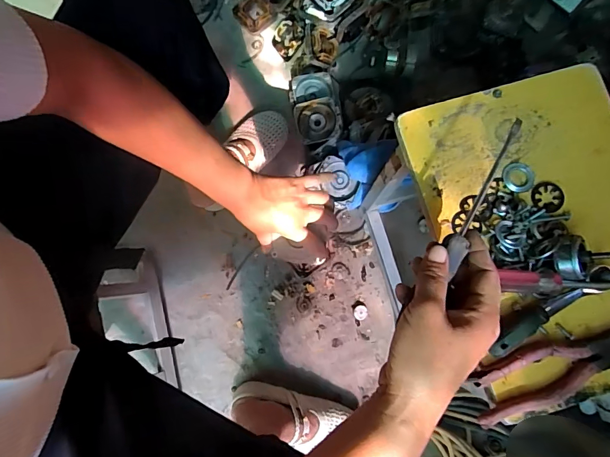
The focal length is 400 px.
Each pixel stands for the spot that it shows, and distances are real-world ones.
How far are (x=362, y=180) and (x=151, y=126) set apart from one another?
0.435 metres

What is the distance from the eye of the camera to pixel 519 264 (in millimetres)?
401

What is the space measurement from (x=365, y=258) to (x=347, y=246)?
45 mm

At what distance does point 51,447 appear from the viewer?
1.229ft

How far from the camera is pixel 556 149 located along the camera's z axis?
43.3cm

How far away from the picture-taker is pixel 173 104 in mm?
386

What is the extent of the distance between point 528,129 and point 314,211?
25.9cm

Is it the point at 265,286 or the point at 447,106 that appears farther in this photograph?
the point at 265,286

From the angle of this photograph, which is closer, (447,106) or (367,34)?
(447,106)

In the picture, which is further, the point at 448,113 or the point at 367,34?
the point at 367,34

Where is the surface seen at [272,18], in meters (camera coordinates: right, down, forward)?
(-0.073, -0.478, 0.912)

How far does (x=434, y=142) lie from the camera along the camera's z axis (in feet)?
1.418

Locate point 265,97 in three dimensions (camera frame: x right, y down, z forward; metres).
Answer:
(-0.089, -0.295, 0.901)

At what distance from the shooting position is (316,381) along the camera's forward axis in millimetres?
787

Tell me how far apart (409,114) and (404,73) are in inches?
19.29

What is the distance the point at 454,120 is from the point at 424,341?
0.269 meters

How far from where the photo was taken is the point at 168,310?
2.654ft

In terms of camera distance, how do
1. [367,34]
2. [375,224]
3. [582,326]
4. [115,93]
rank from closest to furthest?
[115,93]
[582,326]
[375,224]
[367,34]

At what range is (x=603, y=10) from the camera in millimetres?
926

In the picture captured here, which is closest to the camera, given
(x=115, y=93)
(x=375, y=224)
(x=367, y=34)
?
(x=115, y=93)

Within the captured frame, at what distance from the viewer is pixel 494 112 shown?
43.9 centimetres

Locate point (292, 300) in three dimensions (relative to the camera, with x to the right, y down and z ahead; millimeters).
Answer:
(-26, 146, 813)

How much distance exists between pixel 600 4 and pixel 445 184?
861 millimetres
